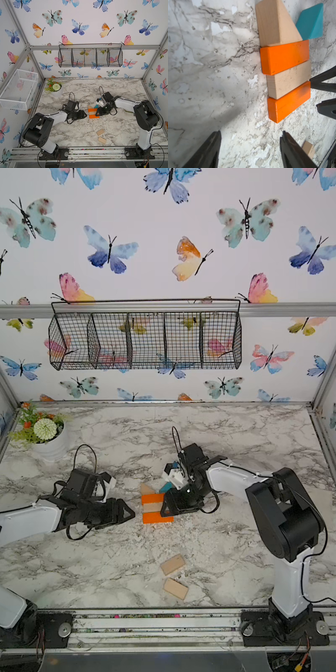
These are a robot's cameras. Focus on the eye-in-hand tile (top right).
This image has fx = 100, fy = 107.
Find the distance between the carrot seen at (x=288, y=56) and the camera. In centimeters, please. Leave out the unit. 12.4
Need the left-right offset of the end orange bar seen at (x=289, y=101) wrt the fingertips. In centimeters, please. 5.3 to the right
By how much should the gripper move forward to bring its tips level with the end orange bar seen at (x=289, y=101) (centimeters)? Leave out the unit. 4.8
